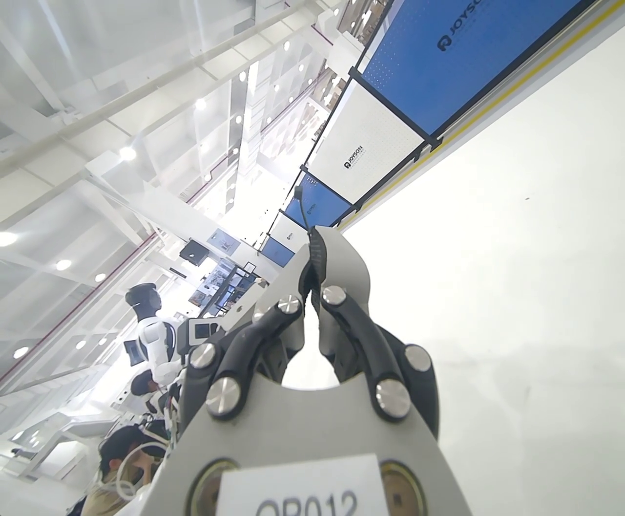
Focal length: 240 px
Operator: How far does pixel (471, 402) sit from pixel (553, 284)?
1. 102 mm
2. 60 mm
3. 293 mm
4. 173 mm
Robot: 1
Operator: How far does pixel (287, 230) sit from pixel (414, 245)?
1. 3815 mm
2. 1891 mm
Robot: 1
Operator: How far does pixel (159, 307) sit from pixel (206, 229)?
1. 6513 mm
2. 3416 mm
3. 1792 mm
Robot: 2
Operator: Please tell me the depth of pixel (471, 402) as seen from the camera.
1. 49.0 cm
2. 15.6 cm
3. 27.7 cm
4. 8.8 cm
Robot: 2
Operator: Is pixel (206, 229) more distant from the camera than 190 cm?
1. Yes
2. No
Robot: 1
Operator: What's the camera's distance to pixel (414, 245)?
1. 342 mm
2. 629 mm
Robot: 1
